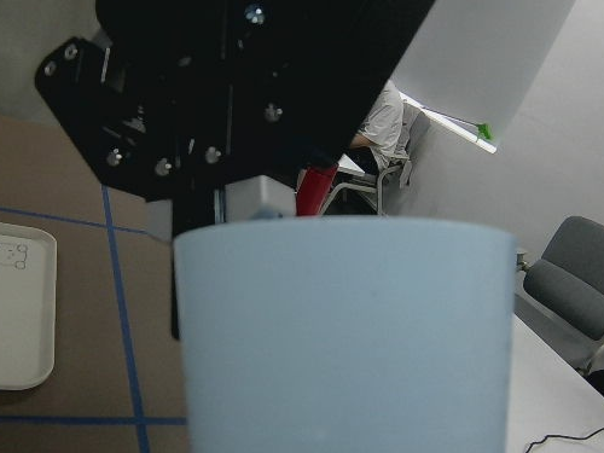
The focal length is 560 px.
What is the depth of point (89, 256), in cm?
79.7
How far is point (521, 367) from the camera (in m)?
1.223
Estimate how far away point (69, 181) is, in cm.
97.9
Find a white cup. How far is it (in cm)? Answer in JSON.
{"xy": [347, 337], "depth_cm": 10.4}
